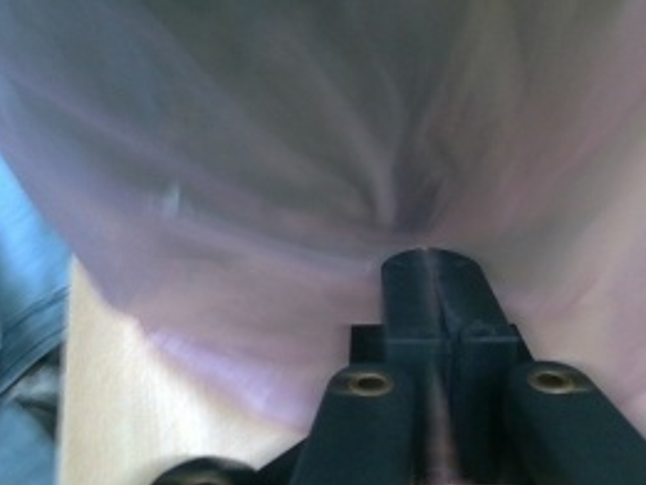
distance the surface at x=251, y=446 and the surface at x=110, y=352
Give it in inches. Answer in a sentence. The segment joining the surface at x=251, y=446 and the surface at x=110, y=352 has a length of 2.6 inches.
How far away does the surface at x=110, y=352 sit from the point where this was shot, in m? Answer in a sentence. In camera coordinates, the surface at x=110, y=352 has a depth of 0.205 meters.
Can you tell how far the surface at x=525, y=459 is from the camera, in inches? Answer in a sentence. The distance from the camera to the surface at x=525, y=459 is 2.4 inches.
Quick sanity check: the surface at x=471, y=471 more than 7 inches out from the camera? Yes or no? No
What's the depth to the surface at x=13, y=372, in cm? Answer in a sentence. The z-distance from the camera to the surface at x=13, y=372 is 25.3 centimeters.
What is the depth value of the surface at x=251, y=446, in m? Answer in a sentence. The distance between the lens and the surface at x=251, y=446 is 0.175 meters.
